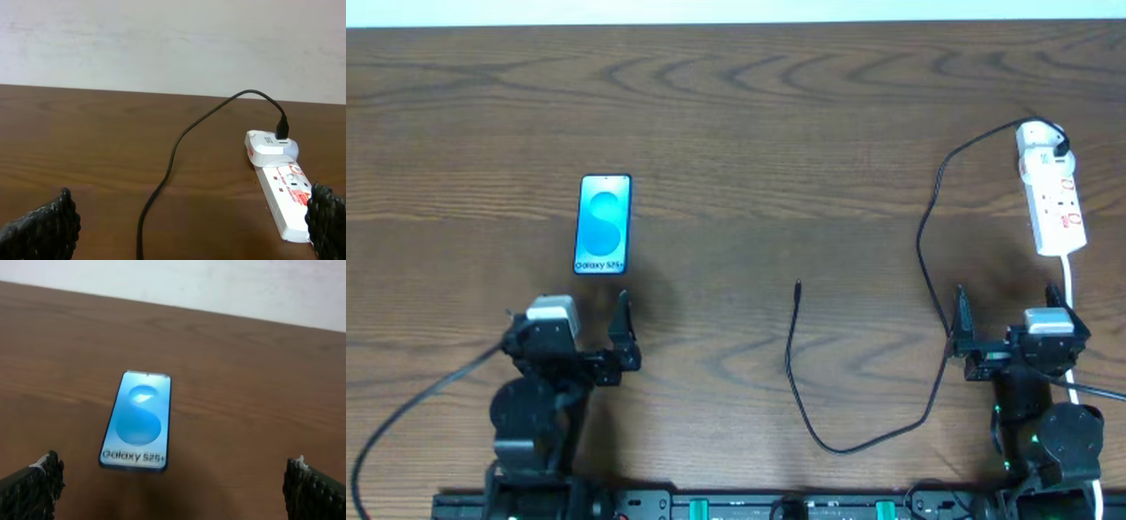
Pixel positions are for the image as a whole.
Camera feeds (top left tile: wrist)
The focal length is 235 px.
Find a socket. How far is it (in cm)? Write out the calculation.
Pixel: (285, 189)
Edges: (265, 131), (310, 242)
Size in pixels = √((310 - 265)² + (242 - 131)²) = 120 px
Physical size ≈ 15.4 cm
Depth = focal length · physical size / size in pixels = 235 · 15.4 / 120 = 30.2 cm
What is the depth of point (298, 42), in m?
0.552
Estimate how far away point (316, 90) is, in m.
0.613
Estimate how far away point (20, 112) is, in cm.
48.9
